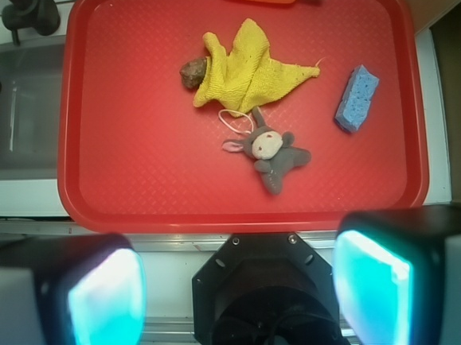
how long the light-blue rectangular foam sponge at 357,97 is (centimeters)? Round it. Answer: 7 cm.
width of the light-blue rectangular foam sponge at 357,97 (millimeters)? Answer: 31 mm.
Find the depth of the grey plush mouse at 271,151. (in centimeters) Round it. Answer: 26 cm.
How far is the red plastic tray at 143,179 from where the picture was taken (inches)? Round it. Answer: 12 in.
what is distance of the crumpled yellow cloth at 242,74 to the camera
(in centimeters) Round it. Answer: 28 cm.
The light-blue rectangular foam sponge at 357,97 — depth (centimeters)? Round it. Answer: 29 cm.
